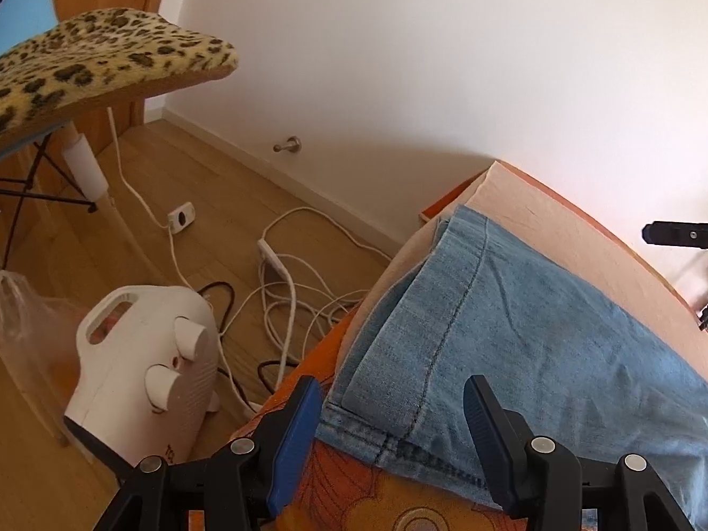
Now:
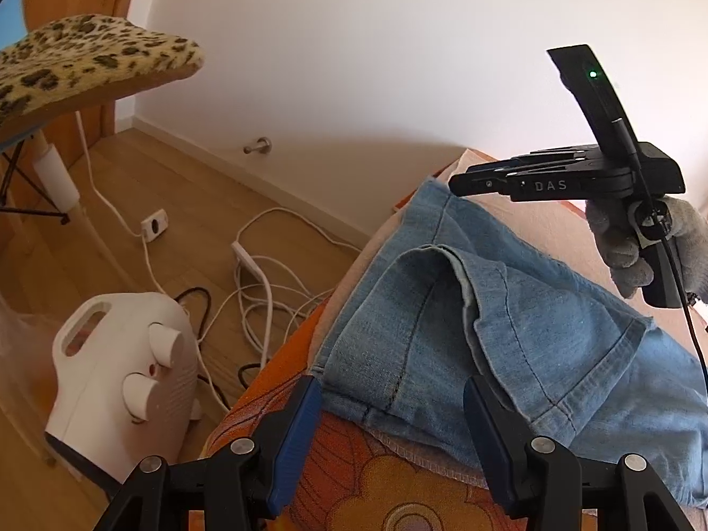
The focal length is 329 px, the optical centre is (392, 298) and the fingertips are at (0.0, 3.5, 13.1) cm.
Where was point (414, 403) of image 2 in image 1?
[431, 433]
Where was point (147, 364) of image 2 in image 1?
[170, 356]
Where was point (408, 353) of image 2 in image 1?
[429, 377]
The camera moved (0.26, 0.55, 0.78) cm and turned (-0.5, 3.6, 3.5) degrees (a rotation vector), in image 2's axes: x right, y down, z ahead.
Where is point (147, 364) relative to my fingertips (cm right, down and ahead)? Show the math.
Match in image 1: (170, 356)
Lens distortion: too large to triangulate
Estimated depth ≈ 21.9 cm
Right of the camera ≈ -21.0 cm
Down from the camera ≈ 5.7 cm
From the fingertips = (right, down, depth) - fingertips = (-21.0, 5.7, 21.9) - (0.0, 3.5, 13.1) = (-21.0, 2.2, 8.8) cm
Between the fingers? no
